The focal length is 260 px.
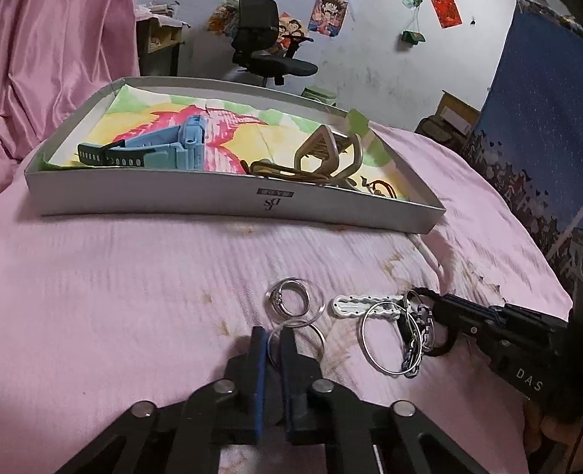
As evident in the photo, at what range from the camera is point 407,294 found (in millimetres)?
171

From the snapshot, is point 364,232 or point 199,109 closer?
point 364,232

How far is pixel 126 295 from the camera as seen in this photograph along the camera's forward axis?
0.333 feet

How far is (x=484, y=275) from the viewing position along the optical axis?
9.21 inches

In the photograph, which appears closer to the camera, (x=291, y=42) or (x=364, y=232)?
(x=364, y=232)

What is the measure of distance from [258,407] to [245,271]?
0.260ft

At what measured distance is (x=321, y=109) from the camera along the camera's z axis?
0.375 meters

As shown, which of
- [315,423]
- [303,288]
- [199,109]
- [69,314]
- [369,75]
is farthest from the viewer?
[369,75]

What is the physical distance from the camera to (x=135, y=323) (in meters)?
0.093

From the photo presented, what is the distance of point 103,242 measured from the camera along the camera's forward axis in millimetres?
119

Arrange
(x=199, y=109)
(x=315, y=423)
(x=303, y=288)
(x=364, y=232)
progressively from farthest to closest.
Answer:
(x=199, y=109)
(x=364, y=232)
(x=303, y=288)
(x=315, y=423)

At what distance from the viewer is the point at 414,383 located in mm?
119

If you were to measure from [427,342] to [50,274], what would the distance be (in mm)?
230

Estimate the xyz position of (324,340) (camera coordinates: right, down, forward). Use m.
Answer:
(0.016, 0.049, 0.119)

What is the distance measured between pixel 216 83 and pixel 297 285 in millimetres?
314

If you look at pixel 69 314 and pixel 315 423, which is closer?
pixel 315 423

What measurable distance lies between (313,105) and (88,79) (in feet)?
2.349

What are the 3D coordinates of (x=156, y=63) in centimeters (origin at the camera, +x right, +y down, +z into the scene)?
(-94.8, -133.5, 144.8)

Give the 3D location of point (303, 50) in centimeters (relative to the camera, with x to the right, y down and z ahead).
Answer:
(12.4, -147.4, 168.5)

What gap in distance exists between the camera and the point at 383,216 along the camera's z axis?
20.8cm

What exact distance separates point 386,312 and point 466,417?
0.305ft

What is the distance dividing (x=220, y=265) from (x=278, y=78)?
1734mm

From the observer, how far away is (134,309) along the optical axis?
98 millimetres
